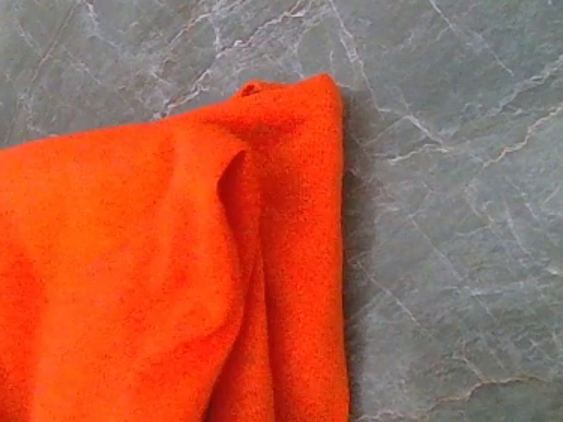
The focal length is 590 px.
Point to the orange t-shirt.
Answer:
(128, 295)

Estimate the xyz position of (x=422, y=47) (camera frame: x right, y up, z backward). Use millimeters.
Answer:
(37, 43, -161)

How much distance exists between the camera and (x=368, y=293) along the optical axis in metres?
0.164

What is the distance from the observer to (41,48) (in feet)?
0.777

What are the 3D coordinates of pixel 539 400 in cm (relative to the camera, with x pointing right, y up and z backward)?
(6.2, -4.6, -14.2)

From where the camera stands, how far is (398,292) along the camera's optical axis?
160mm

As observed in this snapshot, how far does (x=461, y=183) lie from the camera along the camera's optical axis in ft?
0.505

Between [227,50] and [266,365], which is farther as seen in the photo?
[227,50]

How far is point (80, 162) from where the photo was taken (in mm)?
177

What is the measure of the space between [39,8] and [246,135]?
128mm

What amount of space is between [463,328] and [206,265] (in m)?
0.068

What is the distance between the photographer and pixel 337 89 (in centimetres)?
16.9

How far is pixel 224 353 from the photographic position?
144 mm

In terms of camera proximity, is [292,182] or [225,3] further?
[225,3]

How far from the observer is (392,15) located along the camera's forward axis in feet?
0.544

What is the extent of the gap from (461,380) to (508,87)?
74mm

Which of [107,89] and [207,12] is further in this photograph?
[107,89]

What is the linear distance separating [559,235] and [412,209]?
0.036 m
